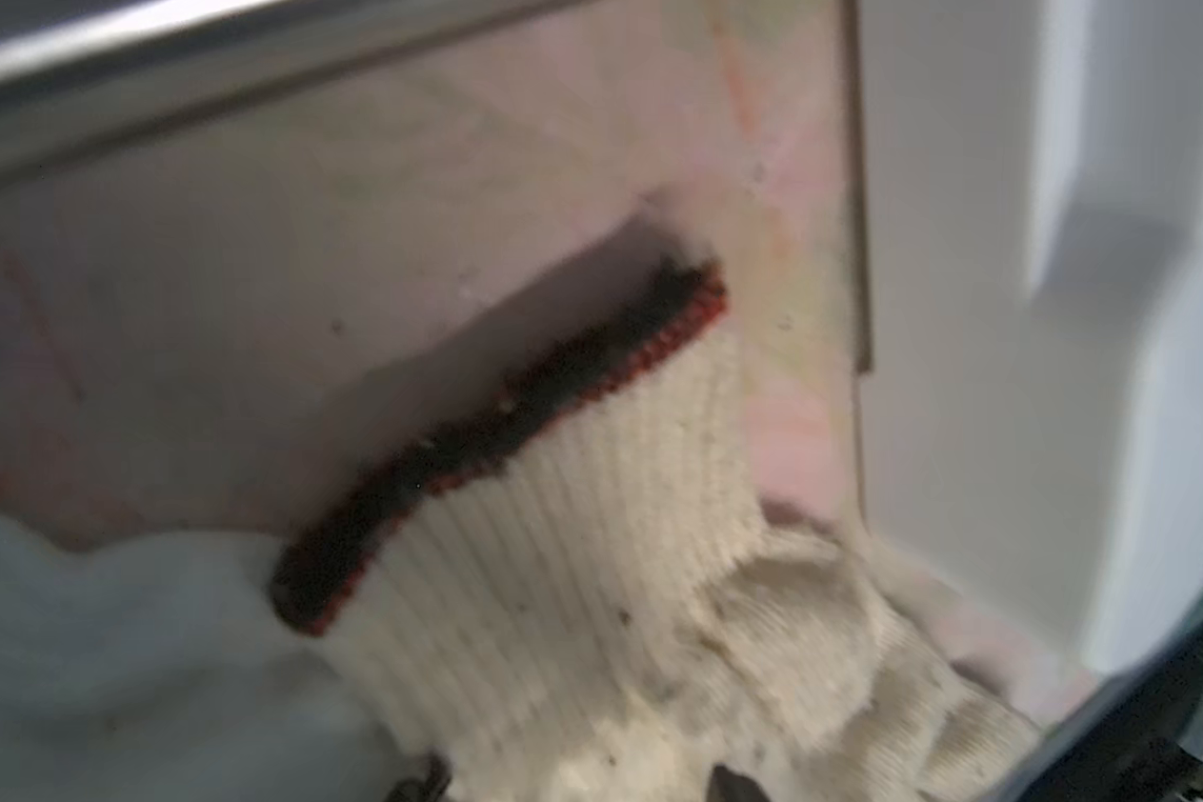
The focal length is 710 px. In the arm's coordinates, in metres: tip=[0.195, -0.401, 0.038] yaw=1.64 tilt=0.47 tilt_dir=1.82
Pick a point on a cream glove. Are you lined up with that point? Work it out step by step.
Cream glove: at (554, 593)
Where the gripper would land: (540, 732)
Offset right in the picture ≈ 0.002 m
Offset up in the picture ≈ 0.021 m
Picture right, in the arm's axes = (cos(yaw), sin(yaw)) = (cos(1.64), sin(1.64)) = (-0.069, 0.998)
Picture up, in the arm's axes = (-sin(yaw), cos(yaw)) = (-0.998, -0.069)
Move = offset right × picture right + offset up × picture up = 0.002 × (-0.069, 0.998) + 0.021 × (-0.998, -0.069) = (-0.021, 0.001) m
New position = tip + move = (0.195, -0.401) + (-0.021, 0.001) = (0.174, -0.400) m
Distance to move = √((-0.021)² + 0.001²) = 0.021 m
Lined up (within 0.02 m)? 0.021 ≥ 0.02, so no
